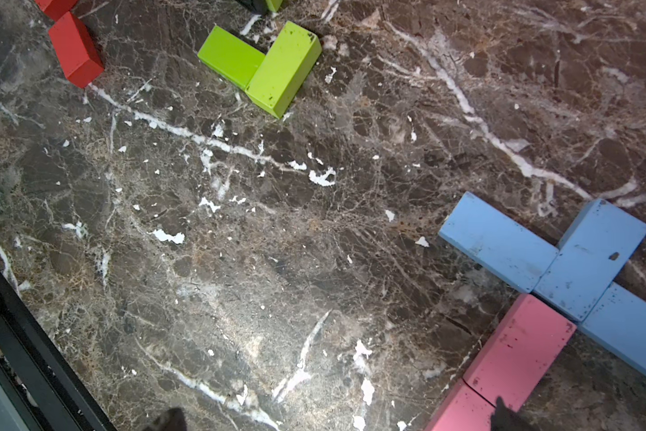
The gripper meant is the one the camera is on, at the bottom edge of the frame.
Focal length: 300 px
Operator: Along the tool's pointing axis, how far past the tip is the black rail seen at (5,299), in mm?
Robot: about 170 mm
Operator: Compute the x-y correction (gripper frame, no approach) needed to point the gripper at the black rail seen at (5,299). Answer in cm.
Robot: left 31.6 cm, down 7.8 cm
